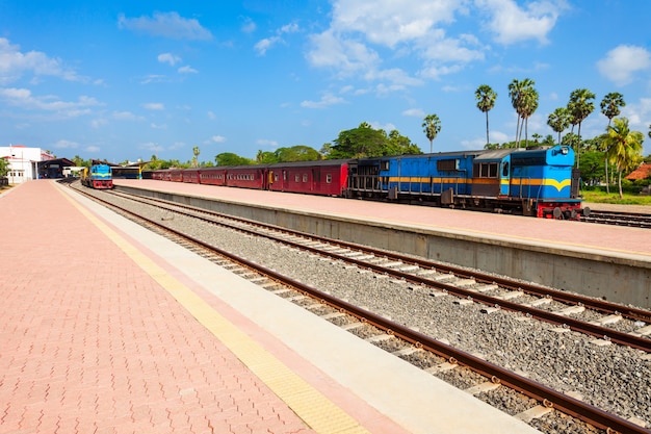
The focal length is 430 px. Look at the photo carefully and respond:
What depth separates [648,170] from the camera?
69125 mm

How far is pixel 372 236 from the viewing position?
1622 centimetres

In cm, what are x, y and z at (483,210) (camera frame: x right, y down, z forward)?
(825, -33, 2247)

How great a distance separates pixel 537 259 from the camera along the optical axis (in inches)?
432

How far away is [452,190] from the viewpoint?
2356 cm

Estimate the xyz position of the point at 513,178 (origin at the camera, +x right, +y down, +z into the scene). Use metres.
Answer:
(9.04, -1.85, 20.67)

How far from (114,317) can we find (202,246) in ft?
25.6

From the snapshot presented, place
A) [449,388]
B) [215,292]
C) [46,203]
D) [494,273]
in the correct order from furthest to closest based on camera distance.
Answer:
[46,203]
[494,273]
[215,292]
[449,388]

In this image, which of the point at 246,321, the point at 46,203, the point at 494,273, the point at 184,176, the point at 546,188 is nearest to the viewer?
the point at 246,321

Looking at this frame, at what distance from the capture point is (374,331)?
700 centimetres

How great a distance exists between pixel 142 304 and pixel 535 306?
750cm

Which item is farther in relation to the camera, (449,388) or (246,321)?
(246,321)

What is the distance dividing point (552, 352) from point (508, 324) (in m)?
1.11

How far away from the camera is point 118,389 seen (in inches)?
179

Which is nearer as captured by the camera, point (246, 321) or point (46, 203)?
point (246, 321)

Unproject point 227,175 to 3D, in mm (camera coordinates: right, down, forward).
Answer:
(-13100, -5545, 57219)

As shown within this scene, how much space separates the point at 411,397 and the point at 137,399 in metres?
2.83

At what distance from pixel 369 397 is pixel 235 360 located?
1745 millimetres

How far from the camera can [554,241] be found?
483 inches

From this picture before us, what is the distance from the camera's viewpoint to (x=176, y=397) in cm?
443

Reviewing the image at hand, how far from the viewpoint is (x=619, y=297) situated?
9500 millimetres

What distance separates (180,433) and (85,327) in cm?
351

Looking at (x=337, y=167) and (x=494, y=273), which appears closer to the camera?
(x=494, y=273)
